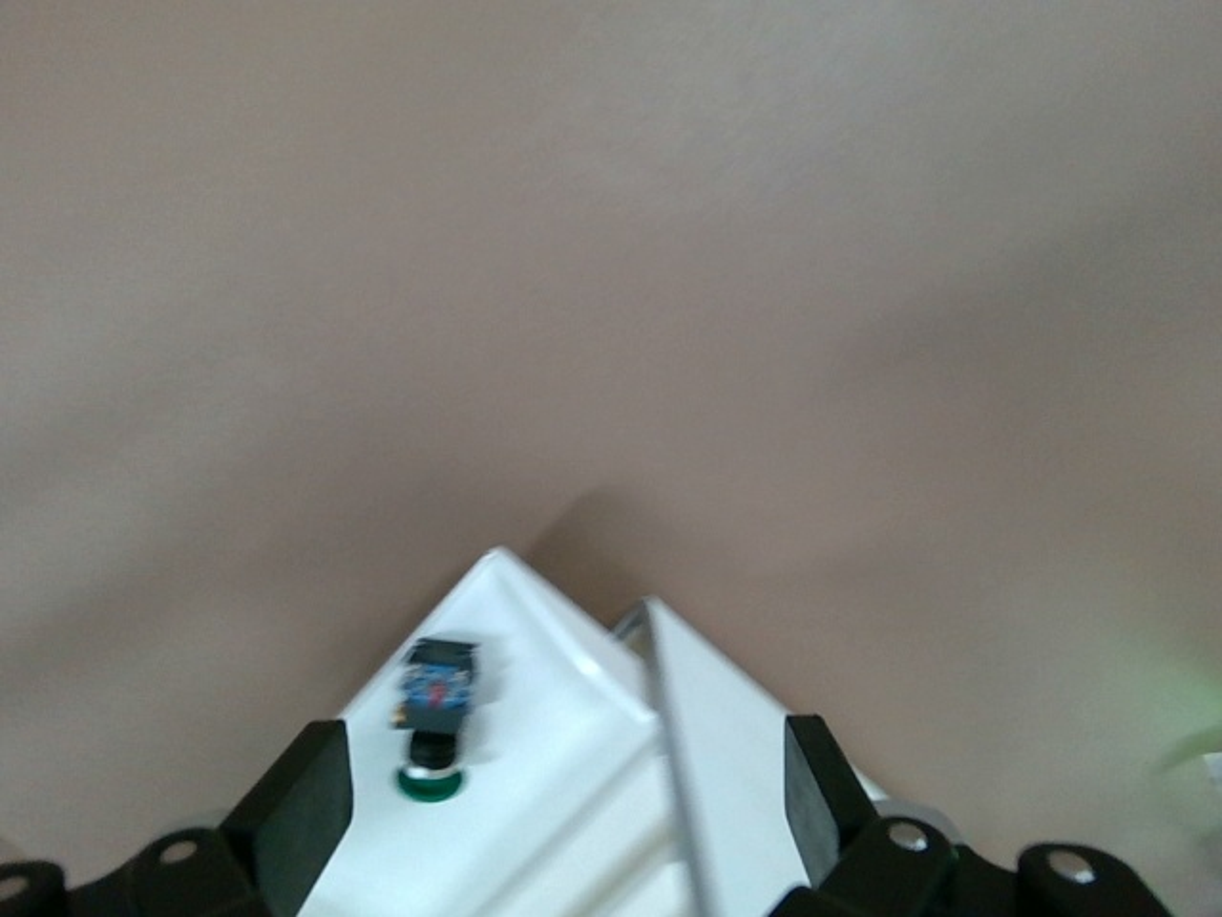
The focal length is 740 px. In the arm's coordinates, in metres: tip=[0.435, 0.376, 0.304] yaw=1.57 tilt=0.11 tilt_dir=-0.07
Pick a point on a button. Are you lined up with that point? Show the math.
Button: pixel (436, 707)
Where the gripper would land: (597, 448)
Gap right in the picture ≈ -0.081 m
Gap up in the picture ≈ -0.110 m
Picture right, in the arm's axes = (cos(yaw), sin(yaw)) = (cos(1.57), sin(1.57)) = (0.001, 1.000)
Picture up, in the arm's axes = (-sin(yaw), cos(yaw)) = (-1.000, 0.001)
Move = gap right * picture right + gap up * picture up = -0.081 * (0.001, 1.000) + (-0.110) * (-1.000, 0.001) = (0.110, -0.081) m
New position = tip + move = (0.435, 0.376) + (0.110, -0.081) = (0.545, 0.295) m
Distance to move = sqrt(0.110^2 + (-0.081)^2) = 0.137 m
Lined up (within 0.02 m)? 0.137 >= 0.02, so no
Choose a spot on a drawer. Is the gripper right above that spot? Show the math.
Drawer: pixel (575, 755)
Where the gripper would land: (597, 448)
Gap right in the picture ≈ -0.013 m
Gap up in the picture ≈ -0.162 m
Picture right, in the arm's axes = (cos(yaw), sin(yaw)) = (cos(1.57), sin(1.57)) = (0.001, 1.000)
Picture up, in the arm's axes = (-sin(yaw), cos(yaw)) = (-1.000, 0.001)
Move = gap right * picture right + gap up * picture up = -0.013 * (0.001, 1.000) + (-0.162) * (-1.000, 0.001) = (0.162, -0.013) m
New position = tip + move = (0.435, 0.376) + (0.162, -0.013) = (0.597, 0.363) m
Distance to move = sqrt(0.162^2 + (-0.013)^2) = 0.163 m
Lined up (within 0.02 m)? 0.163 >= 0.02, so no
